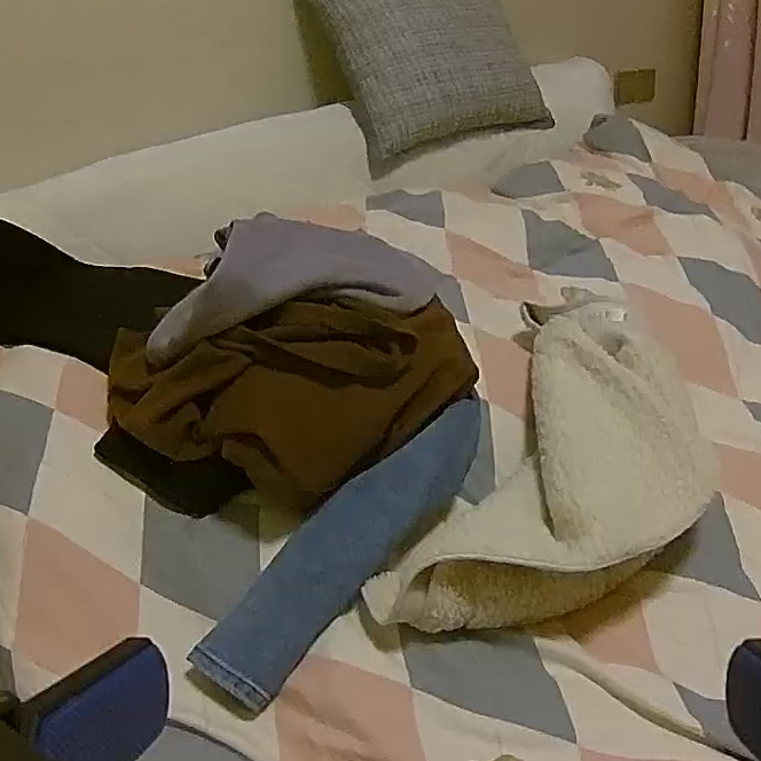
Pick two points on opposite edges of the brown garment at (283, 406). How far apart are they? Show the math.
True size ~ 34.1 cm
Edges: (132, 435), (477, 371)
Size in the image = sqrt((477 - 132)**2 + (435 - 371)**2) = 351 px
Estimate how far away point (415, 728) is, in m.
0.61
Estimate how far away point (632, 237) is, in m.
1.24
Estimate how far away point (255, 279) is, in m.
0.74
